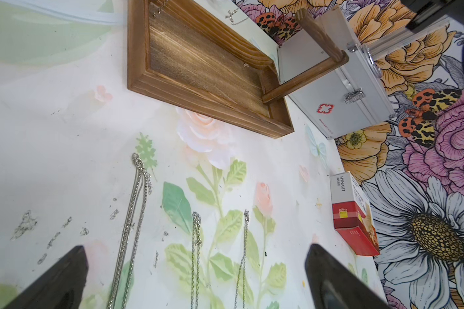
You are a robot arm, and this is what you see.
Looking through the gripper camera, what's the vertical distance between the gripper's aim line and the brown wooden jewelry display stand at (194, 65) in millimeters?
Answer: 23 millimeters up.
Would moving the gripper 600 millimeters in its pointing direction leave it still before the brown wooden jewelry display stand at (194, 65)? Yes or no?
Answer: No.
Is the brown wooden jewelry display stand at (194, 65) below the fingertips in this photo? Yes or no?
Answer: No.
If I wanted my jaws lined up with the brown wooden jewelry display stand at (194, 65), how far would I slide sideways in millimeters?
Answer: 8 millimeters to the left.
